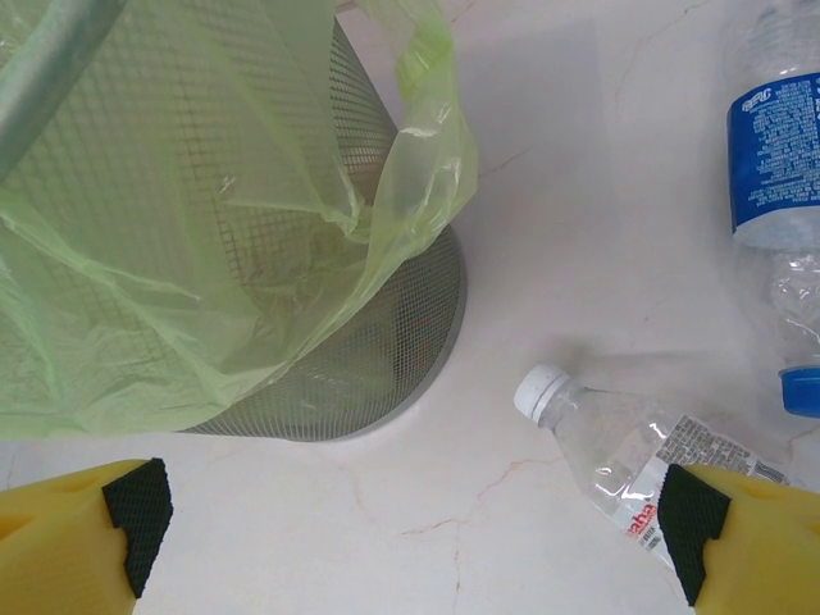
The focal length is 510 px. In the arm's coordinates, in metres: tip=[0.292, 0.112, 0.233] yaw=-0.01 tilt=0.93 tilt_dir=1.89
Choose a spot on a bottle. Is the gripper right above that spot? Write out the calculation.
Bottle: at (619, 438)
Where the gripper would land: (567, 506)
Offset right in the image ≈ 0.034 m
Offset up in the image ≈ 0.028 m
Image right, in the arm's axes = (cos(yaw), sin(yaw)) = (cos(-0.01), sin(-0.01)) = (1.000, -0.010)
Image up, in the arm's axes = (-sin(yaw), cos(yaw)) = (0.010, 1.000)
Move = offset right × image right + offset up × image up = 0.034 × (1.000, -0.010) + 0.028 × (0.010, 1.000) = (0.034, 0.028) m
Target = tip + move = (0.292, 0.112) + (0.034, 0.028) = (0.326, 0.140) m
Distance to move = √(0.034² + 0.028²) = 0.044 m
Lined up (within 0.02 m)? 0.044 ≥ 0.02, so no
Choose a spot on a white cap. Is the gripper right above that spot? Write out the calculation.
White cap: at (545, 378)
Where the gripper would land: (567, 506)
Offset right in the image ≈ 0.000 m
Offset up in the image ≈ 0.063 m
Image right, in the arm's axes = (cos(yaw), sin(yaw)) = (cos(-0.01), sin(-0.01)) = (1.000, -0.010)
Image up, in the arm's axes = (-sin(yaw), cos(yaw)) = (0.010, 1.000)
Move = offset right × image right + offset up × image up = 0.000 × (1.000, -0.010) + 0.063 × (0.010, 1.000) = (0.001, 0.063) m
Target = tip + move = (0.292, 0.112) + (0.001, 0.063) = (0.293, 0.175) m
Distance to move = √(0.001² + 0.063²) = 0.063 m
Lined up (within 0.02 m)? 0.063 ≥ 0.02, so no
